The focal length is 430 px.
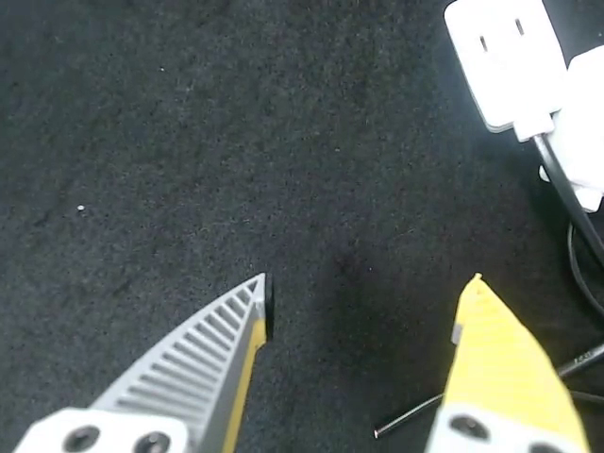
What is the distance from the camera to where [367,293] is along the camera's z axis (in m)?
0.161

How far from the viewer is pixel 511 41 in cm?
15.0

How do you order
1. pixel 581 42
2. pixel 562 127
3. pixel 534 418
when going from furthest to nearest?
pixel 581 42 → pixel 562 127 → pixel 534 418

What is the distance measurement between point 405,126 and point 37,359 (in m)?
0.163

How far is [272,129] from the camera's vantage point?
16.7cm

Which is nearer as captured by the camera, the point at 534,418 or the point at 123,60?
the point at 534,418

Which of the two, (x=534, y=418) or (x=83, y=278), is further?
(x=83, y=278)

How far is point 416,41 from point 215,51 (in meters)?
0.079

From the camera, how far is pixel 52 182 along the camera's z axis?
16.5 centimetres

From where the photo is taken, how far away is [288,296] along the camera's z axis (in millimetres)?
161

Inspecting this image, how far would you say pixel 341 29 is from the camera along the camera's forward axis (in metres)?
0.171

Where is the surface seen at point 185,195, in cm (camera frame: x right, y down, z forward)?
(-4.1, -1.0, 16.4)

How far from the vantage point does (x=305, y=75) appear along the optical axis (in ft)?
0.554

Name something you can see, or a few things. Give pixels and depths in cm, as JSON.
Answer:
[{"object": "slotted socket", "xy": [505, 57], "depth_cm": 15.0}]

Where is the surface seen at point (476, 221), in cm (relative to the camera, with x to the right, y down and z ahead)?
(7.0, 0.0, 16.4)

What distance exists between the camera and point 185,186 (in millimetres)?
165

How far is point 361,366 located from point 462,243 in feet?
0.197

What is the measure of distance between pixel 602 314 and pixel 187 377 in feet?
0.510
